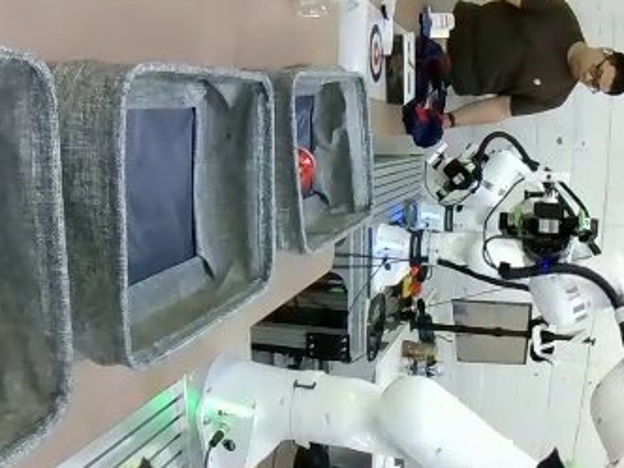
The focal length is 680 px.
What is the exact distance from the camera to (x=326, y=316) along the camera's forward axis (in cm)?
214.3

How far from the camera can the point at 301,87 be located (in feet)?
3.028

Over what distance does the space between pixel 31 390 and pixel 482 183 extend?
1.714 metres

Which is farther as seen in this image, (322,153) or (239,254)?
(322,153)

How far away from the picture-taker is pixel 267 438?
1.024 m

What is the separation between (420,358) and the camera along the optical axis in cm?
246.0

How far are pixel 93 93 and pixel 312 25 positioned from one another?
636 millimetres

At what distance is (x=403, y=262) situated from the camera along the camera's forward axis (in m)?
2.122

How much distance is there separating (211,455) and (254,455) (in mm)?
69

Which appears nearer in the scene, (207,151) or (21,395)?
(21,395)

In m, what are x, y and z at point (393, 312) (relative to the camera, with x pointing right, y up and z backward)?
(0.286, -0.273, -2.360)

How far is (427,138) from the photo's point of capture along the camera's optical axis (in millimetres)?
2558

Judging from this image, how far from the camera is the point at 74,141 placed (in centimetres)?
43.6

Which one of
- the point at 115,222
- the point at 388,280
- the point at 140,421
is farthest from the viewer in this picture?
the point at 388,280

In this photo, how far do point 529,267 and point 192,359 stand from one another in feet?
1.905

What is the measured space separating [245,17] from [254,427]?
596 mm

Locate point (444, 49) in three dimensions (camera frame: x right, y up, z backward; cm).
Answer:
(55.4, 78.0, -277.5)

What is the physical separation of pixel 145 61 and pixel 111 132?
19.4cm

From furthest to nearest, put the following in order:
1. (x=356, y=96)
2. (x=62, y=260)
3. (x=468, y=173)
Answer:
(x=468, y=173), (x=356, y=96), (x=62, y=260)

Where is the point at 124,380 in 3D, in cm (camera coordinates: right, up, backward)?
(-17.1, -13.2, -59.6)

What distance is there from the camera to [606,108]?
3.254 meters

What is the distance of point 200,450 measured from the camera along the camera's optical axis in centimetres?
100.4

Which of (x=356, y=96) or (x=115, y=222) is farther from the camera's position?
(x=356, y=96)
